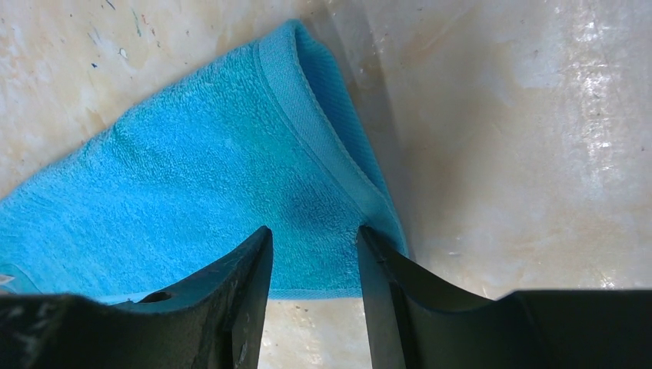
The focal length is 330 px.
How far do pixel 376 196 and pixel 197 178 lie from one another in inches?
3.87

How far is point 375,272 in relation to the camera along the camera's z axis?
4.06 inches

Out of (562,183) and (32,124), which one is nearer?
(562,183)

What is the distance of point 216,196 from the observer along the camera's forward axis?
0.178 metres

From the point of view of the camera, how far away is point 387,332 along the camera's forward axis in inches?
3.42

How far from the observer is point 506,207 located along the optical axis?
0.121 m

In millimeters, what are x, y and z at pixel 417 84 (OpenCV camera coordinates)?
(31, -35, 115)

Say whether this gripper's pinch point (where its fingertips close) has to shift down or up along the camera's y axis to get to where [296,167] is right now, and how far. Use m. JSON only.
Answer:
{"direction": "up", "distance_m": 0.029}

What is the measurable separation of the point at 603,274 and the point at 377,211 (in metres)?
0.084

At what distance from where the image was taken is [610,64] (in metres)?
0.092

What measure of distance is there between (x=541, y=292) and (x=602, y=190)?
0.324 feet

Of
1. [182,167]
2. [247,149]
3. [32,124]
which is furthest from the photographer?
[32,124]

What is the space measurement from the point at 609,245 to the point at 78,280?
37.6cm

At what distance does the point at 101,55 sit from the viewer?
170mm

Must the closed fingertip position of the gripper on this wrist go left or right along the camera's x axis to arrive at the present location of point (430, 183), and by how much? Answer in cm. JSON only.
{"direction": "right", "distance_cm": 4.5}

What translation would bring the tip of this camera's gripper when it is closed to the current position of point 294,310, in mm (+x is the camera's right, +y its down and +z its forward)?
(-15, 54, 51)

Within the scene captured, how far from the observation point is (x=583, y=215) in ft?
0.368

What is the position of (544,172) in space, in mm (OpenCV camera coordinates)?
(74, -5, 111)

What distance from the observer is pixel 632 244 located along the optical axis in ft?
0.361

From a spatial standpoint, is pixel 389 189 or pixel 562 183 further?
pixel 389 189

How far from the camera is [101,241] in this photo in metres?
0.253

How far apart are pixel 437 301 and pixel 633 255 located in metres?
0.093

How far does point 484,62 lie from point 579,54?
0.97 inches

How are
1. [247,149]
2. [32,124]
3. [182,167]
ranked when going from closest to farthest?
[247,149], [182,167], [32,124]

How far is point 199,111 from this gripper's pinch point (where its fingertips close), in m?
0.078

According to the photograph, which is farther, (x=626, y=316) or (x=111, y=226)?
(x=111, y=226)

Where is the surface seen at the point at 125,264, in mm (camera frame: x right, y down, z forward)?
(-154, 59, 253)
